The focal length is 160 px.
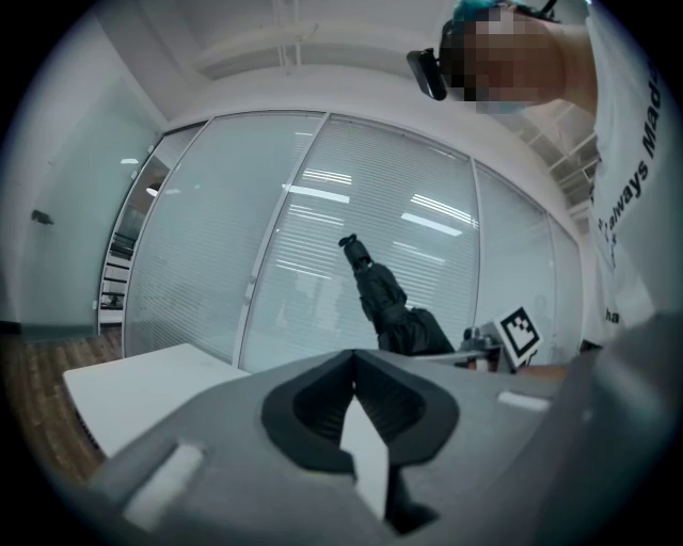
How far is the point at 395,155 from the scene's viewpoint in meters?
1.012

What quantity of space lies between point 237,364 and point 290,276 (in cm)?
59.9

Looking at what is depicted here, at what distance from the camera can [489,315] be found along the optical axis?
857 millimetres

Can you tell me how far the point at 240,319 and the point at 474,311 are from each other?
140.7cm

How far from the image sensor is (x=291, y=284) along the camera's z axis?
0.826 m

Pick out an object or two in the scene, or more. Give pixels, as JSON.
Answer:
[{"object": "umbrella", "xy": [386, 307]}]

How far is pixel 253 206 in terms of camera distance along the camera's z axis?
0.881 m

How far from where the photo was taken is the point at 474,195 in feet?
3.293

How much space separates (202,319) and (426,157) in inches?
75.96

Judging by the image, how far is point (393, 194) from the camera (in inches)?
37.32

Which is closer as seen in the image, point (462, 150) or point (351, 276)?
point (351, 276)

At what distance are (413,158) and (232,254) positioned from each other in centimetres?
142.2

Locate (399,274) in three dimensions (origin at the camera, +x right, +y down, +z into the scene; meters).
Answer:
(0.310, 0.010, 0.867)

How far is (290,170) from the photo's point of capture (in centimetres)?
94.0

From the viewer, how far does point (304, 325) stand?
2.616ft

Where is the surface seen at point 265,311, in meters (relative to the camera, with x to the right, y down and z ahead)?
(-0.419, 0.209, 0.796)

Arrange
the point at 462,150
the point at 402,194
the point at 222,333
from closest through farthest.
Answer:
the point at 222,333
the point at 402,194
the point at 462,150

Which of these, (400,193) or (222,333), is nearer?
(222,333)
